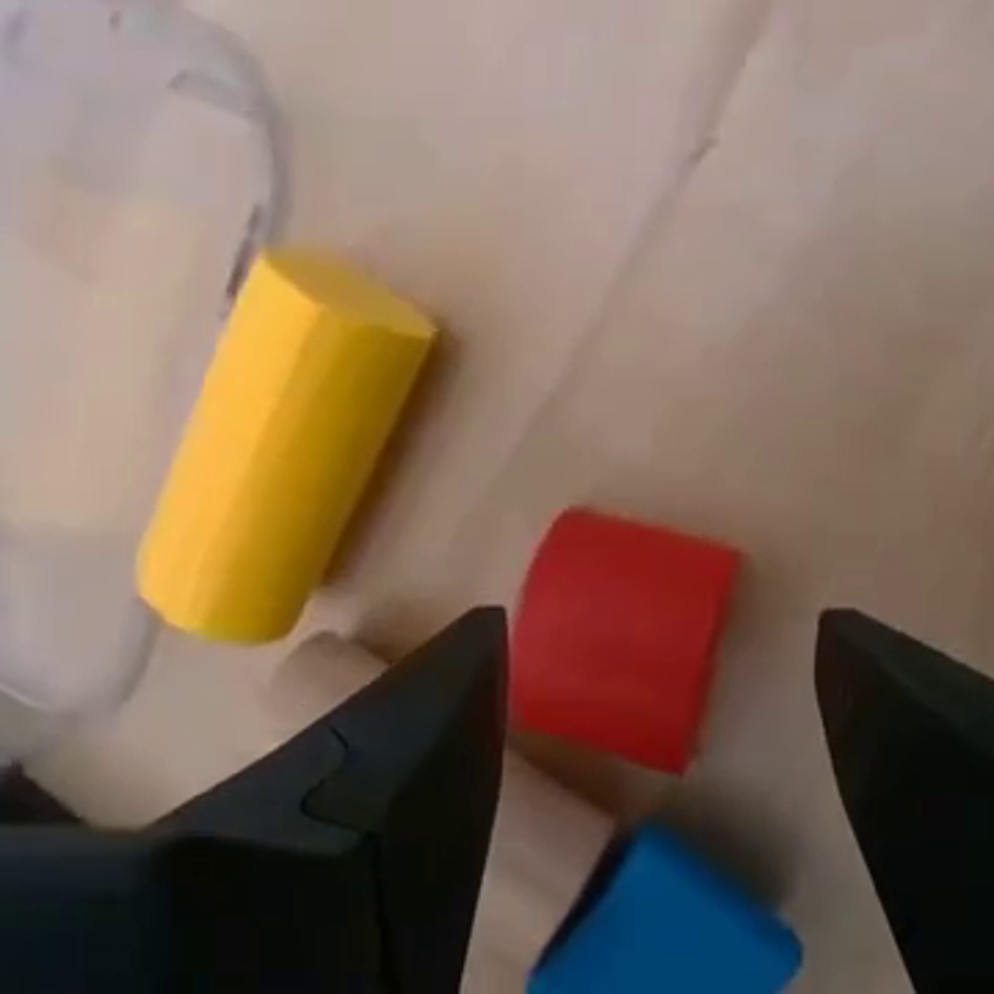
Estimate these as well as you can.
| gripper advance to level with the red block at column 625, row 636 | 18 mm |
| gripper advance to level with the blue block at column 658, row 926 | 10 mm |
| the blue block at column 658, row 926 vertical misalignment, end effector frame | down by 52 mm |
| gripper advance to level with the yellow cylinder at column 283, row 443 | 31 mm |
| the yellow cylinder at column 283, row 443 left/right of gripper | left |
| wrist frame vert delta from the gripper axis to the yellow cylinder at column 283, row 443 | up by 19 mm |
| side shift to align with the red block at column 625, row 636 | left by 3 mm |
